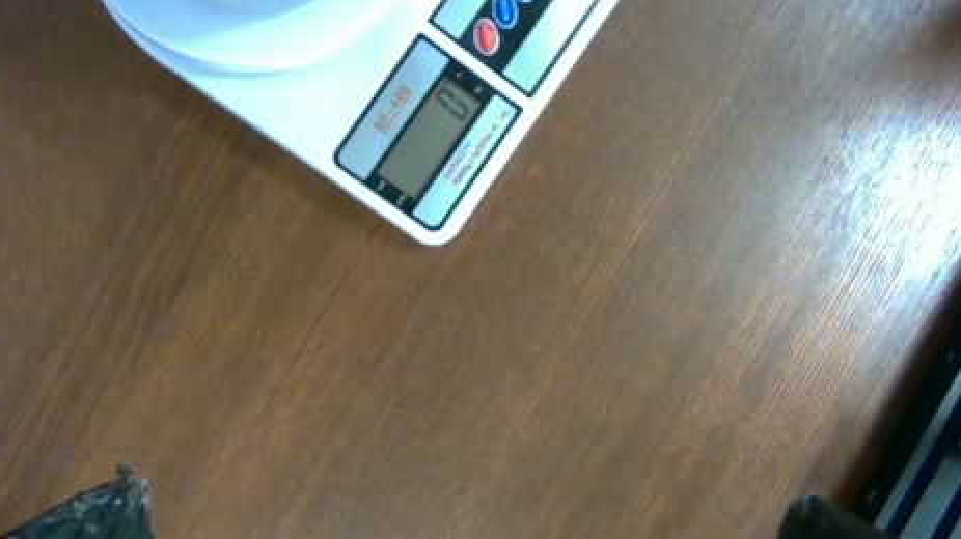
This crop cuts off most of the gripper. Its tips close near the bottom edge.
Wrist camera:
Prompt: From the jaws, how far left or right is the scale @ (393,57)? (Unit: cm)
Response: 3.5 cm left

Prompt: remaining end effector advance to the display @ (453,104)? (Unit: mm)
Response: roughly 229 mm

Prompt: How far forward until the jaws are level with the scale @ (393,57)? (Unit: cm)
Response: roughly 23.3 cm

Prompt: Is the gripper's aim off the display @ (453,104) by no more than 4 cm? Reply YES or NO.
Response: YES

